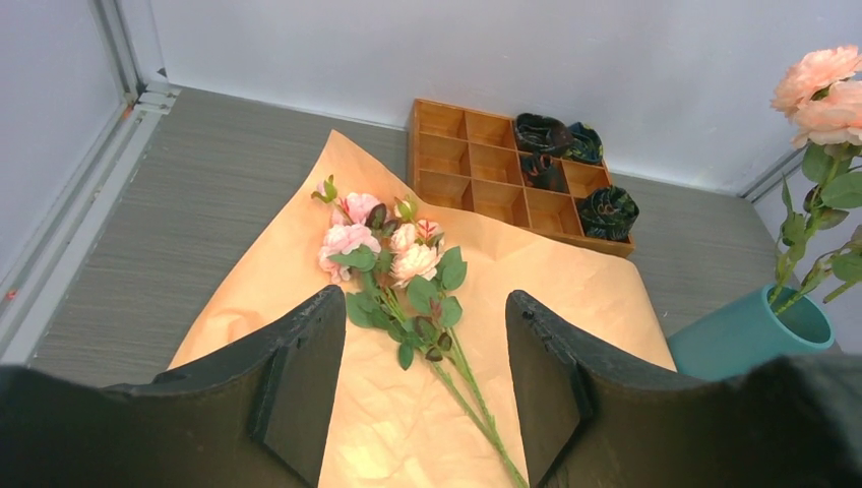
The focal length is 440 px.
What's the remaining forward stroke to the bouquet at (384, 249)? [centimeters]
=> 27.1 centimeters.
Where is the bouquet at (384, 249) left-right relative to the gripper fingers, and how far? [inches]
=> Left: 2.2 inches.
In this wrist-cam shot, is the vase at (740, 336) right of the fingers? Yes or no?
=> Yes.
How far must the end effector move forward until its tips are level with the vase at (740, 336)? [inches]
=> 4.9 inches.
